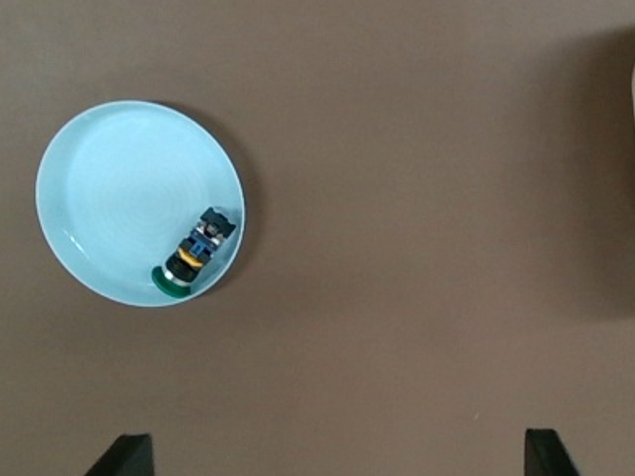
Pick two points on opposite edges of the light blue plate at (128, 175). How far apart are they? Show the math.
Actual size ≈ 18.2 cm
Edge pixels: (37, 204), (243, 204)
Size in pixels = 243 - 37 = 206 px
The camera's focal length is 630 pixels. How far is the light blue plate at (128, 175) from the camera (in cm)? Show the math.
Depth = focal length × actual size / size in pixels = 630 × 18.2 / 206 = 55.7 cm
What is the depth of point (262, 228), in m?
0.57
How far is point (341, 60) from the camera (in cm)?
52.7
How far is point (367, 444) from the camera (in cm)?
61.5
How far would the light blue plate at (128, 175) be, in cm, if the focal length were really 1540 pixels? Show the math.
Depth = focal length × actual size / size in pixels = 1540 × 18.2 / 206 = 136.1 cm
